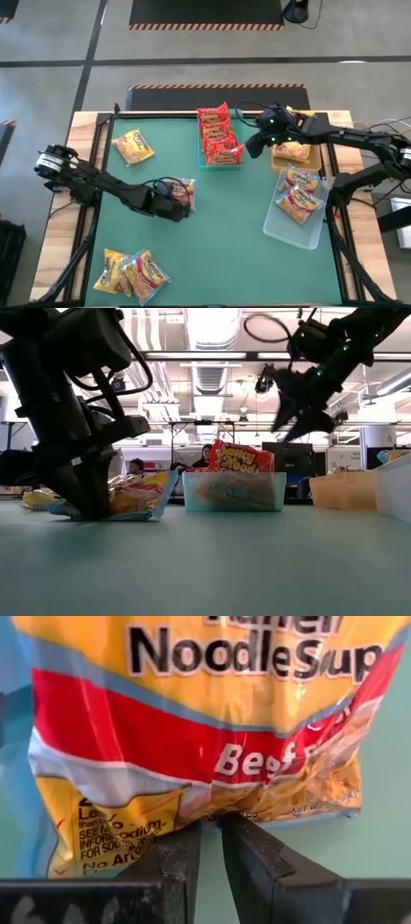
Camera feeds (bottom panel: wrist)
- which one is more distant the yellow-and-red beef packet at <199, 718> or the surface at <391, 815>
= surface at <391, 815>
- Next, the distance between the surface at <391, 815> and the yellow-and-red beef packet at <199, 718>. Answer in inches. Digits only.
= 3.7
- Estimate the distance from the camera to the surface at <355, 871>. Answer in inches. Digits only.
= 4.5
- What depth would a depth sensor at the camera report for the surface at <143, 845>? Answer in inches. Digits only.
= 3.5
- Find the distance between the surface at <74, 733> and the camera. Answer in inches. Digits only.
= 2.8
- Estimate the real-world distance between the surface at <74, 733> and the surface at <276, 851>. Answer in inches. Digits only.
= 2.4
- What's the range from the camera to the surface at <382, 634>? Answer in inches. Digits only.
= 2.9
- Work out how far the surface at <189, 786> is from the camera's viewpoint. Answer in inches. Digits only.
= 3.2
